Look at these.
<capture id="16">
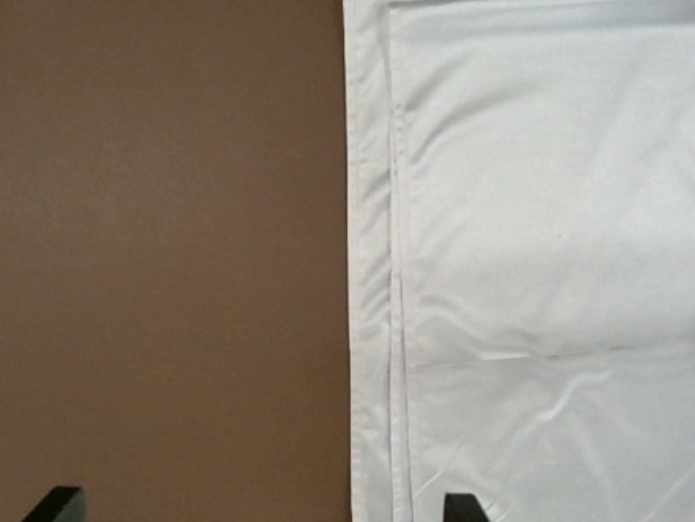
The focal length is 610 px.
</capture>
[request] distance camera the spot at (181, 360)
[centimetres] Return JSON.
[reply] {"result_cm": 60.4}
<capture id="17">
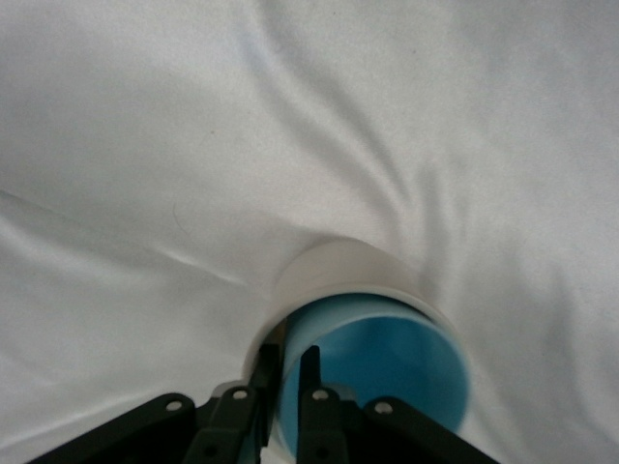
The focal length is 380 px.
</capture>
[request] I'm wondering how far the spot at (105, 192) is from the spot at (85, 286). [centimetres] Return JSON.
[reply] {"result_cm": 6.1}
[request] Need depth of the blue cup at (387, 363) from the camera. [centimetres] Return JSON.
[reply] {"result_cm": 20.8}
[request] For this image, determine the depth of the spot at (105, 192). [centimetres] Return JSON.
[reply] {"result_cm": 21.5}
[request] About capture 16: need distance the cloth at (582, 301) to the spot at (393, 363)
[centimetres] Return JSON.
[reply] {"result_cm": 20.2}
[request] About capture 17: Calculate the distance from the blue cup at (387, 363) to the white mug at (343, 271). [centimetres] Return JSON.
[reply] {"result_cm": 6.5}
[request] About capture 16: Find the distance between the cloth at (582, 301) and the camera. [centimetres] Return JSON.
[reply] {"result_cm": 63.4}
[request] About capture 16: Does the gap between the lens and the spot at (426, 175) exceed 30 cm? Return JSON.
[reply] {"result": true}
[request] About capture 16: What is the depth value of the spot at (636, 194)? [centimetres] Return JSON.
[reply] {"result_cm": 63.1}
